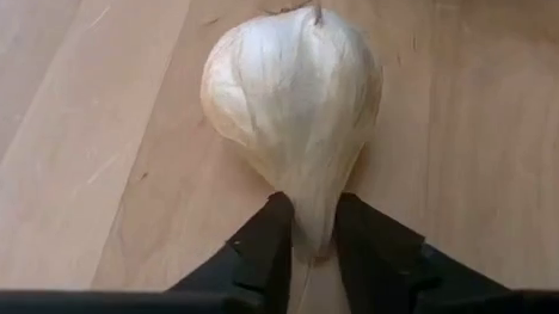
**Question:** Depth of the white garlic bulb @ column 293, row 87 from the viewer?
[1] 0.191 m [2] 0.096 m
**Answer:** [2] 0.096 m

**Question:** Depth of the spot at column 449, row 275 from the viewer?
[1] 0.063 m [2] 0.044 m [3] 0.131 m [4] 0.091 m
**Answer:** [1] 0.063 m

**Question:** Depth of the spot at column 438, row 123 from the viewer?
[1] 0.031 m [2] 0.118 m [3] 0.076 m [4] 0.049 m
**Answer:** [2] 0.118 m

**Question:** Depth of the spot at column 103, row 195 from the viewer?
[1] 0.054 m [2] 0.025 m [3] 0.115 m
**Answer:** [3] 0.115 m

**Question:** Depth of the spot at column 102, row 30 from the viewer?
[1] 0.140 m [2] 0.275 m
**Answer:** [1] 0.140 m

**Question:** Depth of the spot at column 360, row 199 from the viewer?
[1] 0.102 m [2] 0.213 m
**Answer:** [1] 0.102 m

